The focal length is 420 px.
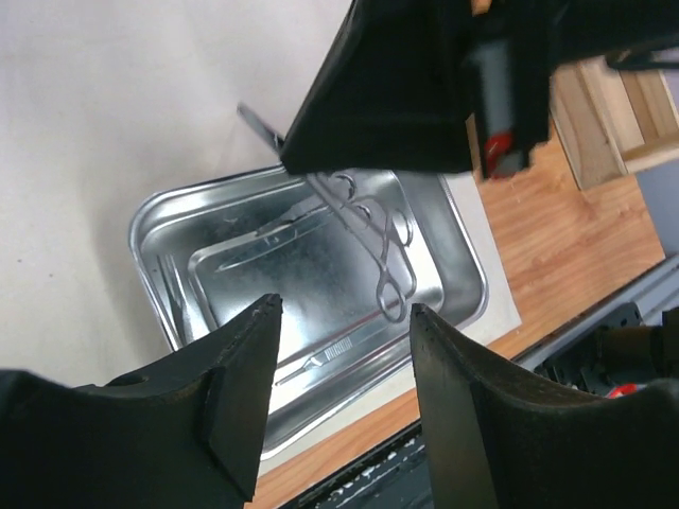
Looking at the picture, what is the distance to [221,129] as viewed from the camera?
298 millimetres

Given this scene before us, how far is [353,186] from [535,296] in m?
0.239

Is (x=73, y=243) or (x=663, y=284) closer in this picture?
(x=73, y=243)

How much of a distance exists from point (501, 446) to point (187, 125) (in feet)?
0.943

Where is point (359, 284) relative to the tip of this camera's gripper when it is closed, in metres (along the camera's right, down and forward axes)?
(0.011, 0.002, 0.181)

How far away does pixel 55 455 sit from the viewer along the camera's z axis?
41mm

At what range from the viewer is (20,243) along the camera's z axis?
0.744 feet

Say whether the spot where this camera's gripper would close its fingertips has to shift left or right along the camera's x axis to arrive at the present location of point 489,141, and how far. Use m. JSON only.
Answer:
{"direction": "right", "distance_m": 0.045}

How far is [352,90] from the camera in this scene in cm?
14.4

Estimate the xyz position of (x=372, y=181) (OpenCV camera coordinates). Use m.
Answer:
(0.023, -0.066, 0.357)

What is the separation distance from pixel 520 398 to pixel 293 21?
368 millimetres

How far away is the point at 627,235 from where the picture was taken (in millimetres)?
562

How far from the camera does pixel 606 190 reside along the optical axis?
558mm

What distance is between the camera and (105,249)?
24.7 cm

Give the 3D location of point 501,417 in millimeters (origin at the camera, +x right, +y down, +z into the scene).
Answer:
(24, 24, 62)

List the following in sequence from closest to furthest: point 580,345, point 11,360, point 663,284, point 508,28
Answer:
point 508,28, point 11,360, point 580,345, point 663,284

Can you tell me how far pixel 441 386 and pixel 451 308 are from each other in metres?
0.260

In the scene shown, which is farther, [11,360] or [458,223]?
[458,223]

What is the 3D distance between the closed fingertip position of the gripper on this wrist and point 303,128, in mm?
72

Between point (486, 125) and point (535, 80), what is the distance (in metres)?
0.019

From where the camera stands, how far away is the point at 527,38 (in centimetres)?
9.8

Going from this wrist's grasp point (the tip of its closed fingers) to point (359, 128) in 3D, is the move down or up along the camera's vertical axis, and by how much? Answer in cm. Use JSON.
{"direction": "up", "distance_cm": 6.7}

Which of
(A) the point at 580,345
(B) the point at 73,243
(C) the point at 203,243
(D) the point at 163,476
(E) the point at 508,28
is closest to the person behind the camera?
(D) the point at 163,476

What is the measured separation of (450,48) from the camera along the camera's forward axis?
0.111 meters

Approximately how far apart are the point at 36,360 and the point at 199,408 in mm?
207

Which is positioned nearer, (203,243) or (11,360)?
(11,360)

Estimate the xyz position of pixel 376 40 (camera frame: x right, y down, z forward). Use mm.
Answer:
(9, -67, 127)
